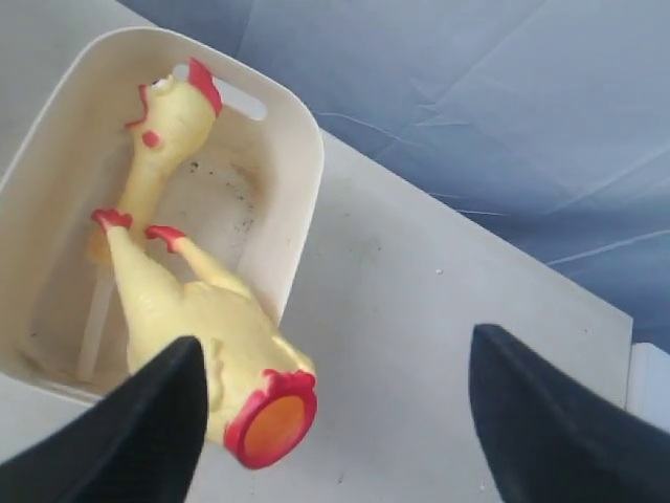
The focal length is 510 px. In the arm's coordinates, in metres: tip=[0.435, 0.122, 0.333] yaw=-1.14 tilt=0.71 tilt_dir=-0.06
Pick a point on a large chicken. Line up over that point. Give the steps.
Large chicken: pixel (200, 315)
Where the gripper would land: (164, 368)
Offset right in the image ≈ -0.006 m (measured in the arm's xy plane; from this camera angle, the point appears right of the landing spot)
Offset up in the image ≈ 0.028 m
Image right, in the arm's axes = (cos(yaw), sin(yaw)) = (cos(-1.14), sin(-1.14)) = (0.418, -0.909)
Image up, in the arm's axes = (-sin(yaw), cos(yaw)) = (0.909, 0.418)
Move = offset right × image right + offset up × image up = -0.006 × (0.418, -0.909) + 0.028 × (0.909, 0.418) = (0.023, 0.017) m
Target = tip + move = (0.435, 0.122) + (0.023, 0.017) = (0.458, 0.139) m
Length of the move = √(0.023² + 0.017²) = 0.029 m
Already lined up (within 0.02 m)? 0.029 ≥ 0.02, so no
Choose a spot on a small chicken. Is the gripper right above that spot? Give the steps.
Small chicken: pixel (169, 116)
Where the gripper would land: (164, 368)
Offset right in the image ≈ -0.026 m
Offset up in the image ≈ 0.175 m
Image right, in the arm's axes = (cos(yaw), sin(yaw)) = (cos(-1.14), sin(-1.14)) = (0.418, -0.909)
Image up, in the arm's axes = (-sin(yaw), cos(yaw)) = (0.909, 0.418)
Move = offset right × image right + offset up × image up = -0.026 × (0.418, -0.909) + 0.175 × (0.909, 0.418) = (0.148, 0.097) m
Target = tip + move = (0.435, 0.122) + (0.148, 0.097) = (0.583, 0.219) m
Length of the move = √(0.148² + 0.097²) = 0.177 m
Lined up (within 0.02 m)? 0.177 ≥ 0.02, so no
